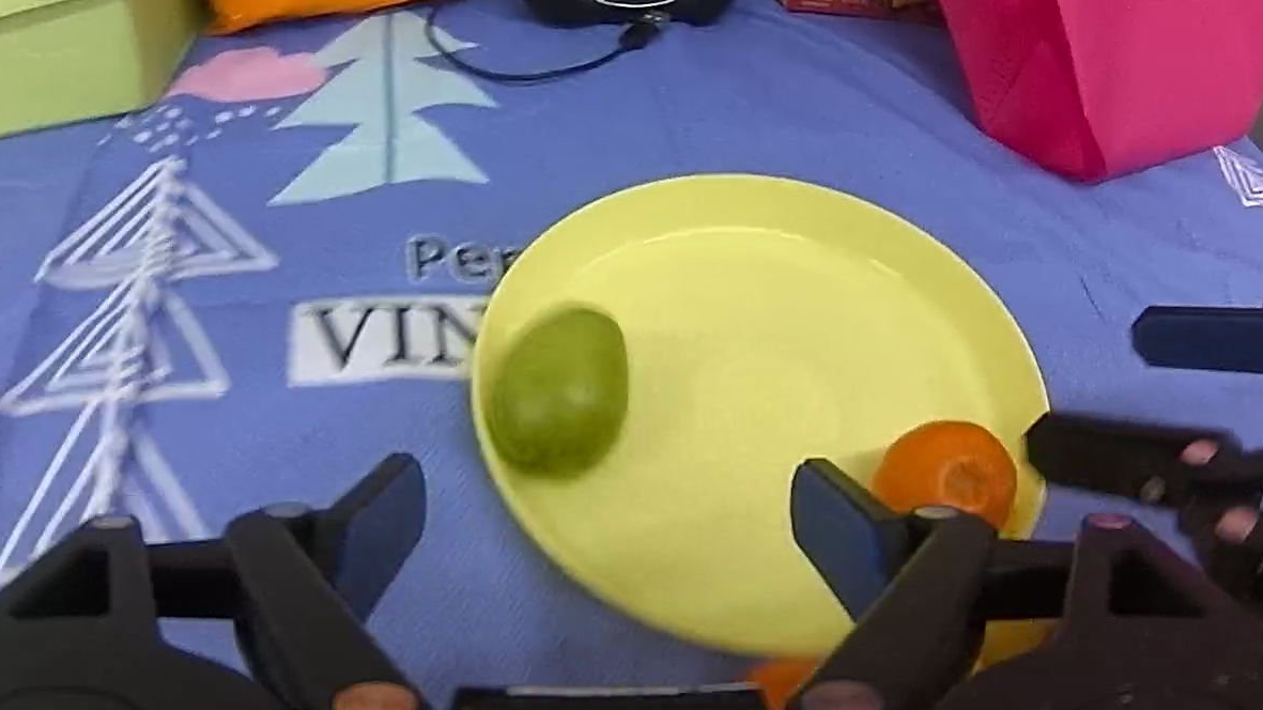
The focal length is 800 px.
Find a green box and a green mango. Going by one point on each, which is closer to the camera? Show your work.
Green box: pixel (79, 24), depth ≈ 29.3 cm
Green mango: pixel (560, 390), depth ≈ 21.3 cm
Depths: 21.3 < 29.3
Closer to the camera: green mango
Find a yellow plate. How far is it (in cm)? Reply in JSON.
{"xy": [791, 322], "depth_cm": 27.2}
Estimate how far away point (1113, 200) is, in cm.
34.6
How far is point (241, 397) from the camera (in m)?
0.23
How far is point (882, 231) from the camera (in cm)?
28.9
